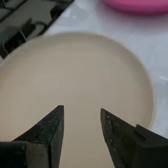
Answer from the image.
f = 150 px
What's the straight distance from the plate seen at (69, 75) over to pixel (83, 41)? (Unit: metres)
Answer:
Estimated: 0.060 m.
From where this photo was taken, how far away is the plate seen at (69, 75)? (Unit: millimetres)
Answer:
About 230 mm from the camera.
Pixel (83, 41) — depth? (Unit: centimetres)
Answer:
Roughly 24.5 cm.
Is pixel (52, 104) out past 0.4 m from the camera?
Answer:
no
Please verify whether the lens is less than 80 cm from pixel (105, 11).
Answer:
yes
